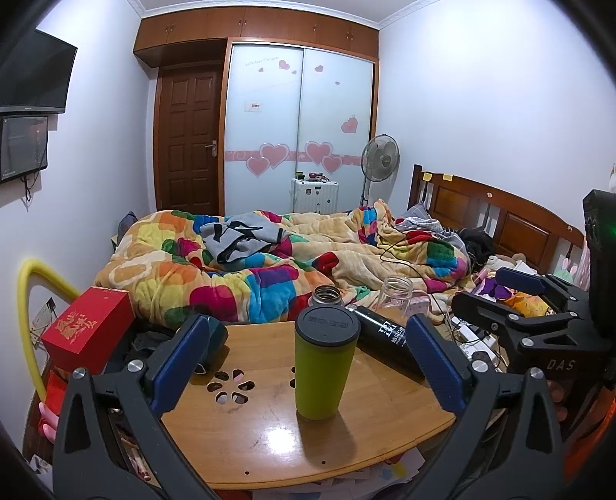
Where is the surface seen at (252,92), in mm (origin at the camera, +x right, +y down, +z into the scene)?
(-529, -1465, 1834)

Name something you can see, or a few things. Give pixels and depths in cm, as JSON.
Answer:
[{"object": "green cup", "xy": [322, 367], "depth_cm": 21.4}, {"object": "wooden table", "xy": [270, 435], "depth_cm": 24.8}]

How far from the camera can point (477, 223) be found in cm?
119.7

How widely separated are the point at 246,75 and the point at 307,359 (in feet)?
7.830

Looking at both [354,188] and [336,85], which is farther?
[354,188]

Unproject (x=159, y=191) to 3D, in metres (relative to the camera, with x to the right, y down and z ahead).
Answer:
(-1.838, -0.700, 2.436)

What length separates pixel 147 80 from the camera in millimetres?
1736

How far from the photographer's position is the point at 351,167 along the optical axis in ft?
7.768

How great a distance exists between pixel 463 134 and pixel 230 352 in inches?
67.68

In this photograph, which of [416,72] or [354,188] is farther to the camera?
[354,188]

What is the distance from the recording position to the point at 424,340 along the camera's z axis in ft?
0.313

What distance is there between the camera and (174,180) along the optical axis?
8.058 ft

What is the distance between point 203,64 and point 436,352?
318.3cm

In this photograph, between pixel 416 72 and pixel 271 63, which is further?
pixel 271 63

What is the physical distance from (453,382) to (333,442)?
27.5 centimetres

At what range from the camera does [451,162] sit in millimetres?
1360

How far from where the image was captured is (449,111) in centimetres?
126.0

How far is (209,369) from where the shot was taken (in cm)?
33.3
